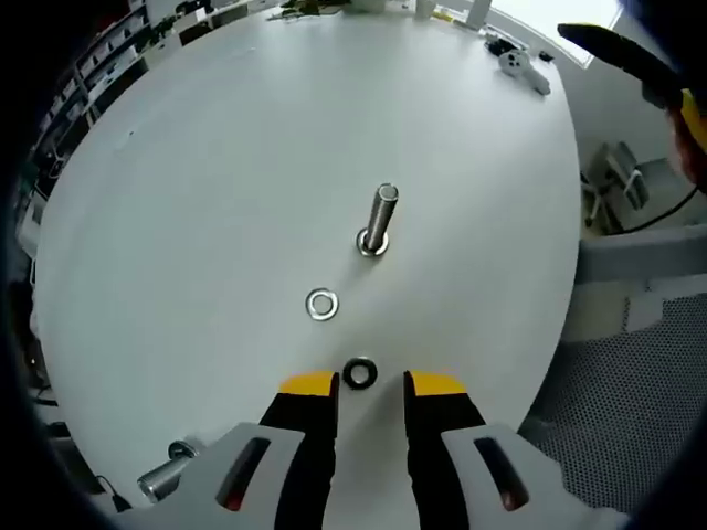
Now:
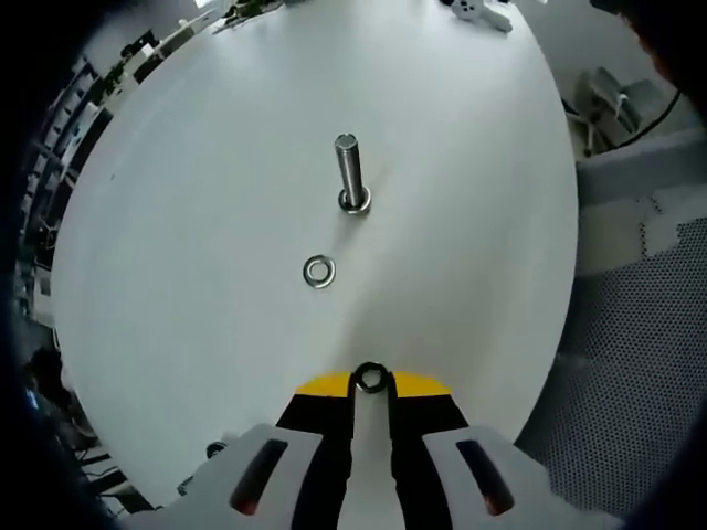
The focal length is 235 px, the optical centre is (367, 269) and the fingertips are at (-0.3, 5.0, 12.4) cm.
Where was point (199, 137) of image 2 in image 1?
[226, 125]
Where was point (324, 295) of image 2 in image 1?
[322, 327]
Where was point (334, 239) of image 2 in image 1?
[343, 274]
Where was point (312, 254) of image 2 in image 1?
[318, 286]
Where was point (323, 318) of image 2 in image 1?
[315, 350]
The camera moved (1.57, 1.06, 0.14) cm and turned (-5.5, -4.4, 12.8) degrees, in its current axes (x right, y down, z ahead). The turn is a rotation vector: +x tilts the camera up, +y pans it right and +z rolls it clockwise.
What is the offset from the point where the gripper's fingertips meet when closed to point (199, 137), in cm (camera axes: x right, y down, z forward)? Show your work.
In image 1: (226, 125)
Lens distortion: too large to triangulate
Depth by eye ~ 16.9 cm
Right of the camera ~ -17.7 cm
Down from the camera ~ -14.0 cm
From the fingertips = (right, down, depth) - fingertips = (-17.7, -14.0, 16.9) - (-0.3, 5.0, 12.4) = (-17.4, -19.0, 4.5) cm
Between the fingers? no
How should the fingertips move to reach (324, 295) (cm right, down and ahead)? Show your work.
In image 1: (322, 327)
Lens distortion: small
With the camera's turn undone = (322, 327) rotated by (5.5, 4.4, -12.8) degrees = (352, 310)
Disparity in x = 352 - 324 = 28 px
Pixels from centre = 352 - 367 = -15 px
Depth = (focal length * move right - pixels from centre * move ahead) / disparity = (235 * 1.57 - (-15) * 0.14) / 28 = (368.95 - (-2.1)) / 28 = 371.05 / 28 = 13.3 cm
Right of the camera = (x - centre x) * depth / focal length = (324 - 367) * 13.3 / 235 = -2.4 cm
Down from the camera = (y - centre y) * depth / focal length = (295 - 269) * 13.3 / 235 = 1.5 cm
From the fingertips = (right, down, depth) - fingertips = (-2.4, 1.5, 13.3) - (-0.3, 5.0, 12.4) = (-2.1, -3.5, 0.9) cm
Between the fingers? no
